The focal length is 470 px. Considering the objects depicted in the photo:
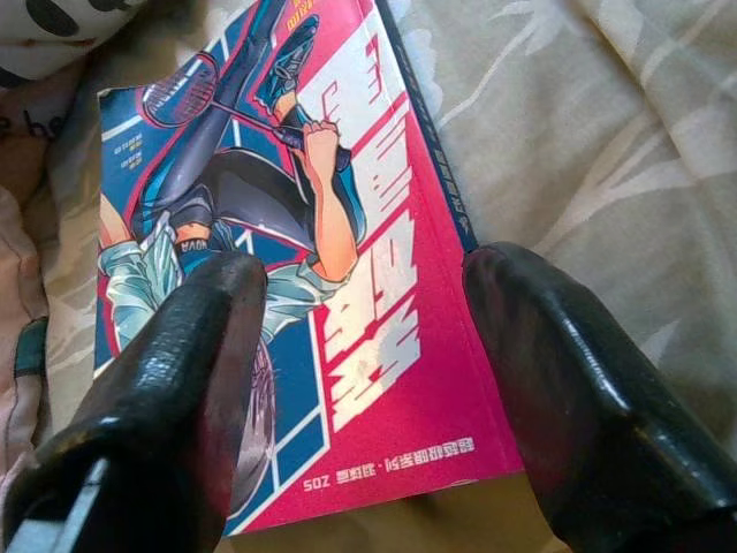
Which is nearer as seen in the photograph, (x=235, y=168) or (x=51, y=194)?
(x=235, y=168)

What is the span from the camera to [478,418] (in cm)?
10.2

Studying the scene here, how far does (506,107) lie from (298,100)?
78 millimetres

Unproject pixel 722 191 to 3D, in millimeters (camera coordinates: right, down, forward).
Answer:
(77, -16, 98)

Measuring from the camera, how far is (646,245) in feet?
0.34

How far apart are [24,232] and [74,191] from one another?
0.03m

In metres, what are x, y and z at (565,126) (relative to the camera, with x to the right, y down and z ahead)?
(0.052, -0.037, 0.119)

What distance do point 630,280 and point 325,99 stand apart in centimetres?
11.4

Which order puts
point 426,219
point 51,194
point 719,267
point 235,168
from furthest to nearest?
point 51,194 > point 235,168 > point 426,219 > point 719,267

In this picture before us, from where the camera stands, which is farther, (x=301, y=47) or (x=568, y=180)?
(x=301, y=47)

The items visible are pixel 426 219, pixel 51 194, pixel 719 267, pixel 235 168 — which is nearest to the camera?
pixel 719 267

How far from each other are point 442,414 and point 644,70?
0.10 m

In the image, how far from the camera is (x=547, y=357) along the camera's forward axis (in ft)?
0.23

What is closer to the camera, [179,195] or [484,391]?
[484,391]

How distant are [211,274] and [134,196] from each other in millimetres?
147

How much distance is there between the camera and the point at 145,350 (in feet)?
0.20

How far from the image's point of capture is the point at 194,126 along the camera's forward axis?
202 mm

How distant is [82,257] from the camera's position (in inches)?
9.16

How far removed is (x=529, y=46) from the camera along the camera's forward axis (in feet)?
0.43

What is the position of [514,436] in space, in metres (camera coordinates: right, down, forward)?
(0.032, 0.035, 0.097)

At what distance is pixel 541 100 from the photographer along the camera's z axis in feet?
0.41

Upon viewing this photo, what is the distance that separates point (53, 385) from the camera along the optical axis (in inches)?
8.28

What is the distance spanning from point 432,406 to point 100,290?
146 millimetres
